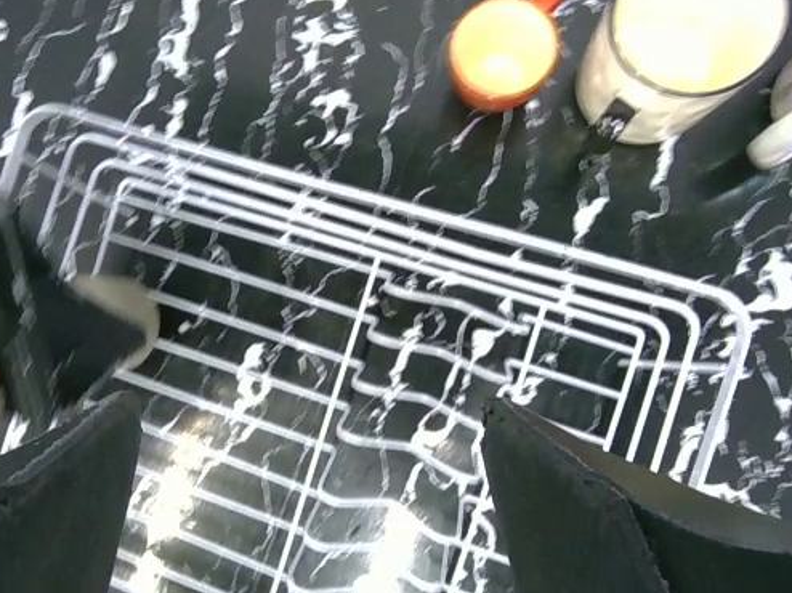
Query: Check the distance from my fingertips to the orange cup seen at (505,44). Tell me briefly.
Result: About 320 millimeters straight-line.
